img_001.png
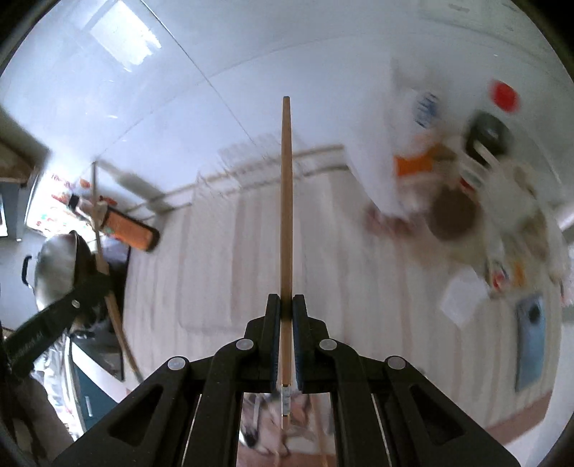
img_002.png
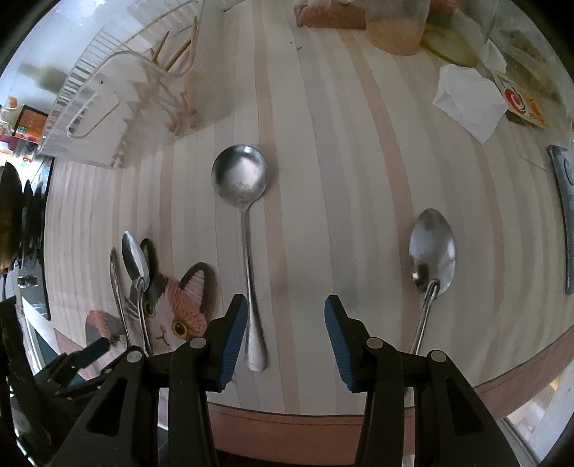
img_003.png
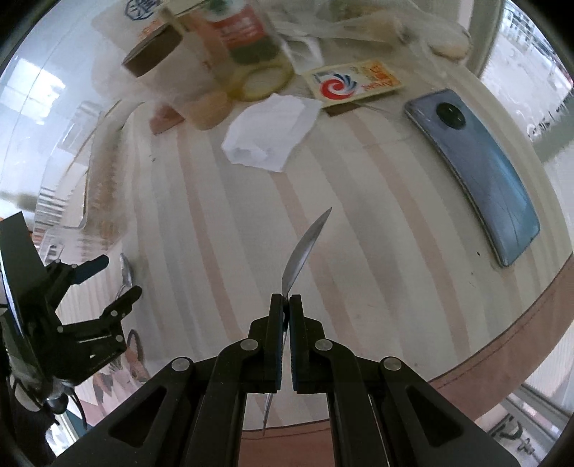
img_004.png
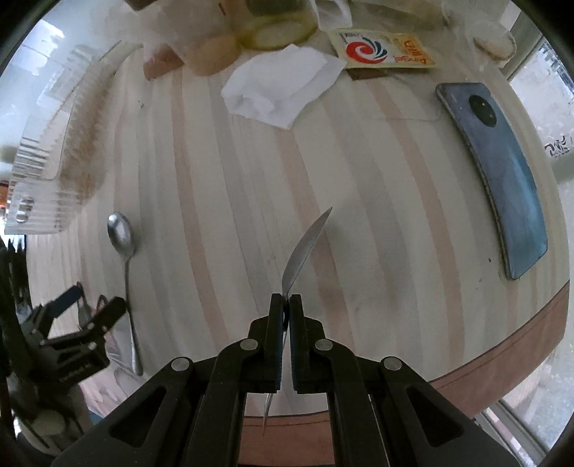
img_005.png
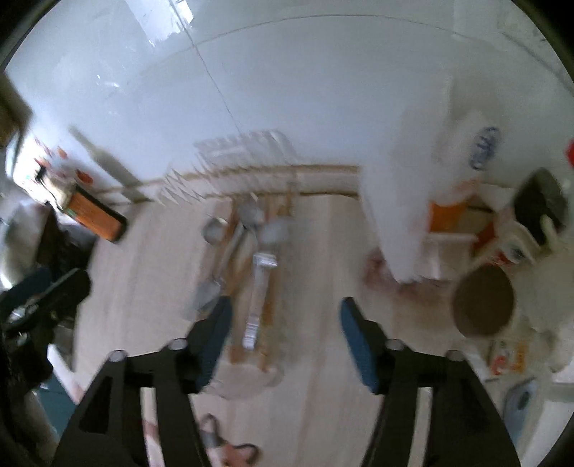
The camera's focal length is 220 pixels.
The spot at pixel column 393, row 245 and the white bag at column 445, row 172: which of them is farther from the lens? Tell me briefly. Looks like the spot at pixel column 393, row 245.
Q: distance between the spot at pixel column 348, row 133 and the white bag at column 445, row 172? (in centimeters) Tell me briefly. About 11.9 cm, straight-line.
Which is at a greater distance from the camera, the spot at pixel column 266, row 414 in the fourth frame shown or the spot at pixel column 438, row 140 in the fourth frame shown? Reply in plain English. Farther: the spot at pixel column 266, row 414 in the fourth frame shown
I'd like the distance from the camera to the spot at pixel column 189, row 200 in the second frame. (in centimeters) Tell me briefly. 16.8 cm from the camera.
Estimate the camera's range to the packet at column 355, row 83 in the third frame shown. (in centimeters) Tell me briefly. About 16.7 cm.
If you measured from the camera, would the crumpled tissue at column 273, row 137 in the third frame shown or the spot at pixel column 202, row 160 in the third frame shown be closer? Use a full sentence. It looks like the crumpled tissue at column 273, row 137 in the third frame shown is nearer.
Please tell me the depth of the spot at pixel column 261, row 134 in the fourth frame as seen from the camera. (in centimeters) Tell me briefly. About 14.8 cm.
